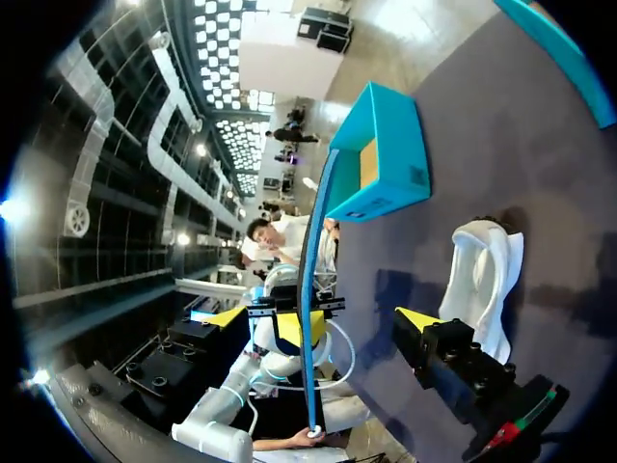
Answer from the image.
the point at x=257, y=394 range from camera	68.4 cm
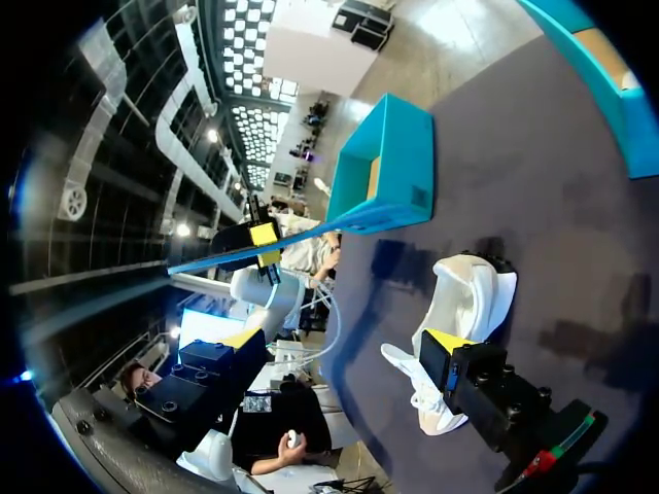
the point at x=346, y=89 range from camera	464.8 cm
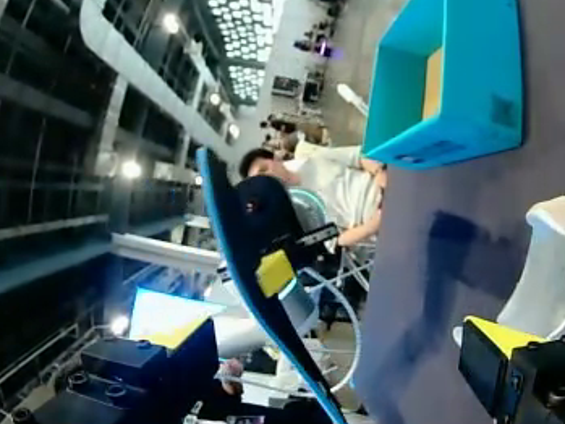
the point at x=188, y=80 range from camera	818.0 cm
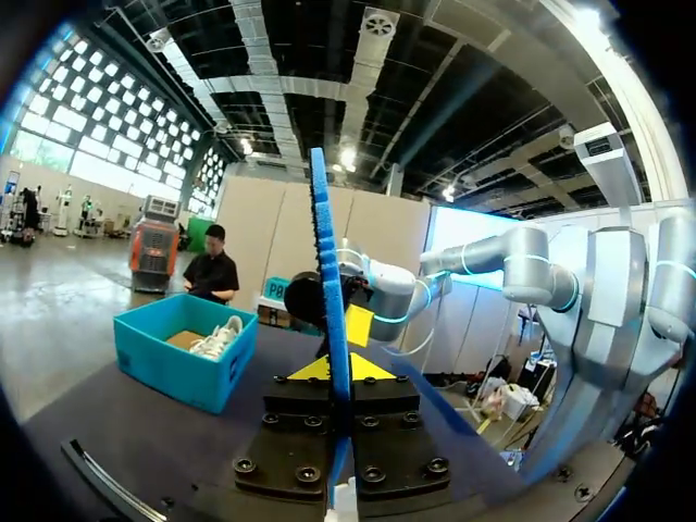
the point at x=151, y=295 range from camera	261.7 cm
